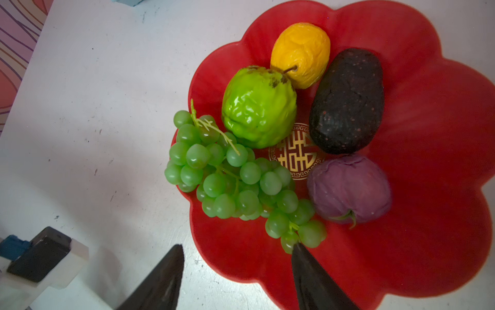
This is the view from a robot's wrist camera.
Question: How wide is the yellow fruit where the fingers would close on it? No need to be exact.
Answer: 51 millimeters

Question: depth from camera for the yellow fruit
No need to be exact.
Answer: 144 millimeters

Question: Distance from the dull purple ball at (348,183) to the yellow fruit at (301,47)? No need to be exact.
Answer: 108 millimeters

